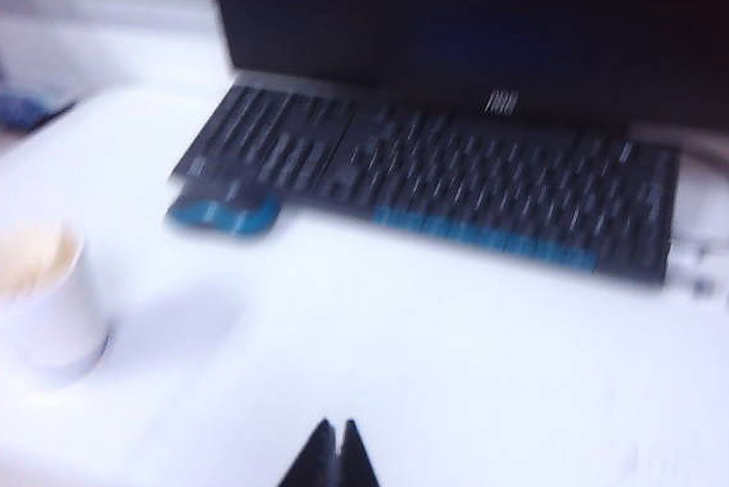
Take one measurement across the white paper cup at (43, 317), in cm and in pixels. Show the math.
Actual size ≈ 10.1 cm
Endpoints: (16, 230), (64, 381)
Size in pixels = √((64 - 16)² + (381 - 230)²) = 158 px
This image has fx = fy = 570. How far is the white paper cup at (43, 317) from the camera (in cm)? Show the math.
Distance = focal length × actual size / size in pixels = 570 × 10.1 / 158 = 36.4 cm
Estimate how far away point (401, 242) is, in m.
0.480
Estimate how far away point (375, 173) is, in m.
0.507
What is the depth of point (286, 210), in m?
0.517
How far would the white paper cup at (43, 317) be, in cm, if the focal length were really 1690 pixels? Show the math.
Distance = focal length × actual size / size in pixels = 1690 × 10.1 / 158 = 108.0 cm
